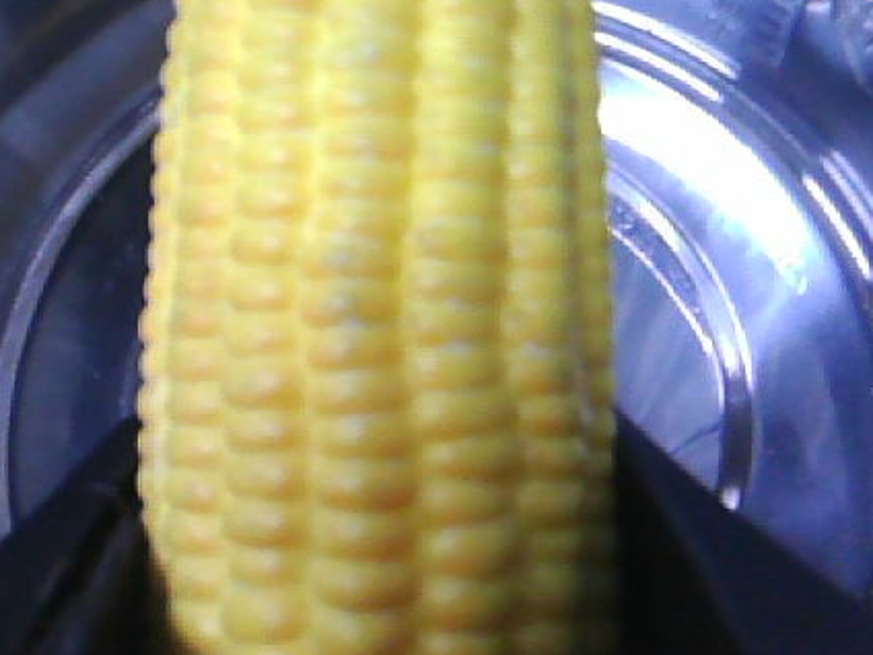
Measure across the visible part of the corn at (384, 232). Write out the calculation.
Actual size ≈ 4.3 cm
Endpoints: (153, 234), (606, 231)
Size in pixels = sqrt((606 - 153)^2 + (234 - 231)^2) = 453 px
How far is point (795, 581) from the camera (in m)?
0.08
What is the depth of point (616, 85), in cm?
22.0
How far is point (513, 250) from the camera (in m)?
0.09
